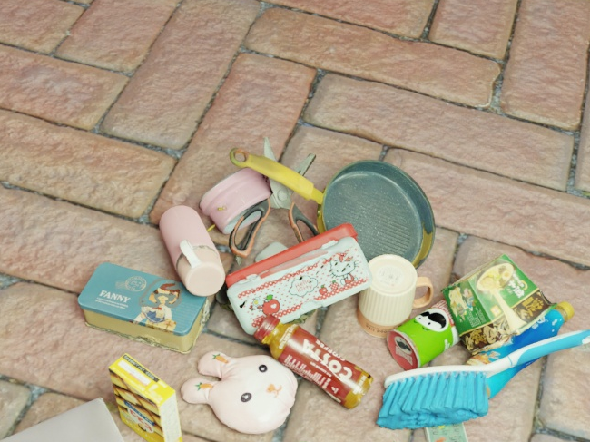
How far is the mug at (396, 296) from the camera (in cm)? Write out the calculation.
Edges: (384, 254), (384, 337)
Real size across the view ≈ 12.5 cm
Size in the image = 337 - 254 = 83 px
Focal length ≈ 830 px
Distance = focal length · real size / size in the image = 830 · 12.5 / 83 = 125.0 cm
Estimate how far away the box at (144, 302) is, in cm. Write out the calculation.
Edges: (82, 288), (204, 324)
Real size across the view ≈ 18.4 cm
Size in the image = √((204 - 82)² + (324 - 288)²) = 127 px
Distance = focal length · real size / size in the image = 830 · 18.4 / 127 = 120.3 cm
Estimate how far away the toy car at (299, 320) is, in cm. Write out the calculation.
Edges: (215, 295), (310, 319)
Real size across the view ≈ 14.7 cm
Size in the image = √((310 - 215)² + (319 - 295)²) = 98 px
Distance = focal length · real size / size in the image = 830 · 14.7 / 98 = 124.5 cm
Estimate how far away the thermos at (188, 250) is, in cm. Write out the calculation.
Edges: (173, 207), (212, 295)
Real size across the view ≈ 14.2 cm
Size in the image = √((212 - 173)² + (295 - 207)²) = 96 px
Distance = focal length · real size / size in the image = 830 · 14.2 / 96 = 122.8 cm
